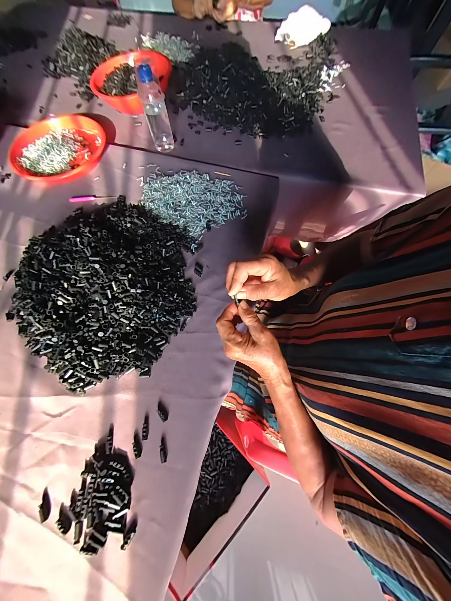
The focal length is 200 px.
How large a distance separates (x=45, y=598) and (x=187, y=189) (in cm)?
74.6

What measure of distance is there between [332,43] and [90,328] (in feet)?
4.170

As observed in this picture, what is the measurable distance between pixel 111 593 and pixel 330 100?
1.213 metres

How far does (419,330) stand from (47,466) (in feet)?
1.743

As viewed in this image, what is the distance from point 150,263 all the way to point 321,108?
734 millimetres

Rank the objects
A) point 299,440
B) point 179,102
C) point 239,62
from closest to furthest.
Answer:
point 299,440 → point 239,62 → point 179,102

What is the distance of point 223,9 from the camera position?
80.5 cm

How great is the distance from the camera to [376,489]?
7.50 inches

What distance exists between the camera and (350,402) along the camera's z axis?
21.2 centimetres

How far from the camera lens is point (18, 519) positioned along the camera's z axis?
11.92 inches

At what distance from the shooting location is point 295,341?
0.373 metres

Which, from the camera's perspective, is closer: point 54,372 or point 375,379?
point 375,379

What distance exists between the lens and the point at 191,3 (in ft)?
2.507

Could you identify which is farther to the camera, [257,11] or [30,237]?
[257,11]

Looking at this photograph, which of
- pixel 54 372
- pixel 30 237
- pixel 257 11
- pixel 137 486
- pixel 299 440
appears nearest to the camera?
pixel 299 440

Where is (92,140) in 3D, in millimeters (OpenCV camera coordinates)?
(-386, -465, 589)

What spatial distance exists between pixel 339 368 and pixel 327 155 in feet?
2.006

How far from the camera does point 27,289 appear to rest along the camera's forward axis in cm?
38.1

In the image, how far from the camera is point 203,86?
0.643 metres

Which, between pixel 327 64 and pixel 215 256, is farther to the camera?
pixel 327 64

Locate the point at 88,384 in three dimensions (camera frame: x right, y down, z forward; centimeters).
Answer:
(-24.5, 15.0, 36.4)

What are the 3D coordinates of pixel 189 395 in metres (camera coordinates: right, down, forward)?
(-0.064, 0.171, 0.366)

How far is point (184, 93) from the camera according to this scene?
27.18 inches
